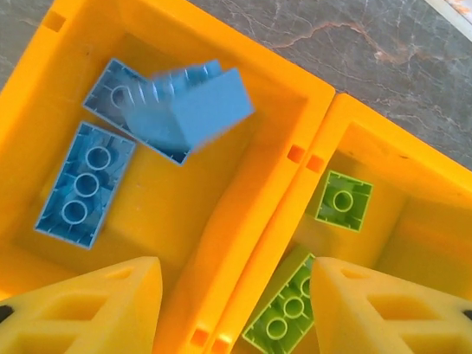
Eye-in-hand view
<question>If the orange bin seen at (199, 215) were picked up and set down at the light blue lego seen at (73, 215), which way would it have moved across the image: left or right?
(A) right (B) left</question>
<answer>B</answer>
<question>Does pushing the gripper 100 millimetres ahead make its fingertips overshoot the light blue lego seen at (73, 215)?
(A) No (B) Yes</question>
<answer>B</answer>
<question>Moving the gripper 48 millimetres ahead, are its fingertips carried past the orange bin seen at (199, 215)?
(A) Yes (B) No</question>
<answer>B</answer>
